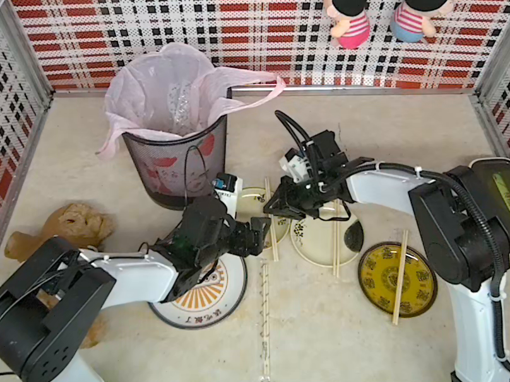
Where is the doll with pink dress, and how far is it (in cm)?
(351, 30), 100.5 cm
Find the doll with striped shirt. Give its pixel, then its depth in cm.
(411, 23), 100.7 cm
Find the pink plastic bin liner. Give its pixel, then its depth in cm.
(163, 91), 96.7 cm
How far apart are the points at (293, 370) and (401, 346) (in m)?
0.202
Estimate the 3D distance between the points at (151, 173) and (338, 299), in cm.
43.4
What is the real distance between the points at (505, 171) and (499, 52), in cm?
33.8
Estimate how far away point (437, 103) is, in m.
1.212
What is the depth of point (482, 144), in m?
1.134
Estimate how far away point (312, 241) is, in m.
0.949
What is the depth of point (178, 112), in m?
1.004
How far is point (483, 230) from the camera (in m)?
0.514
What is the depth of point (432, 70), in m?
1.241
